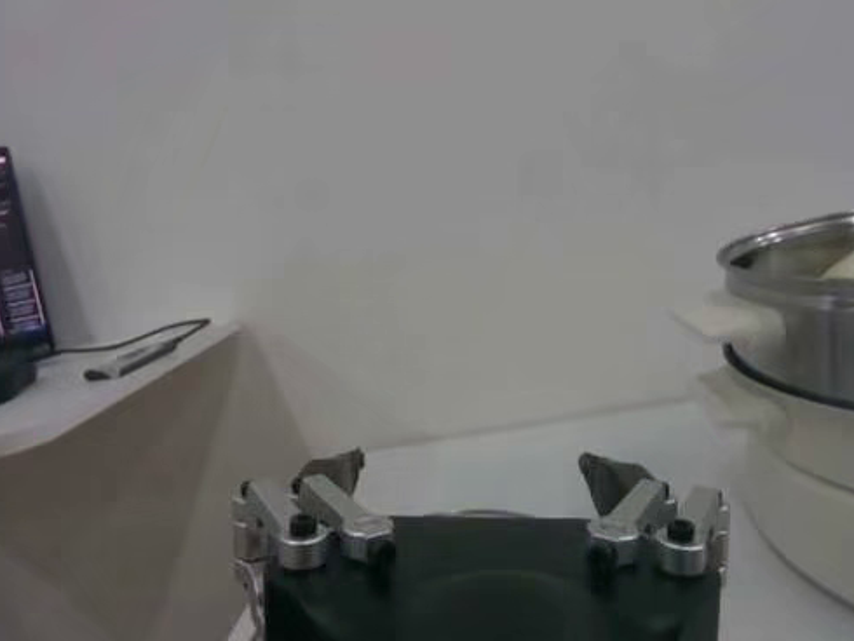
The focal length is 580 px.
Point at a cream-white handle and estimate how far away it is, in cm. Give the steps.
Pixel: (724, 319)
Opposite edges: (684, 306), (783, 339)
Apparent size = √((783 − 684)² + (339 − 306)²) = 104 px
Actual size ≈ 7.3 cm
Distance from the camera = focal length × actual size / apparent size = 580 × 7.3 / 104 = 40.7 cm
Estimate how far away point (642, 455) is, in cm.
59.4
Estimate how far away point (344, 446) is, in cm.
75.7
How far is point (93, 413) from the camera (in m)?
0.466
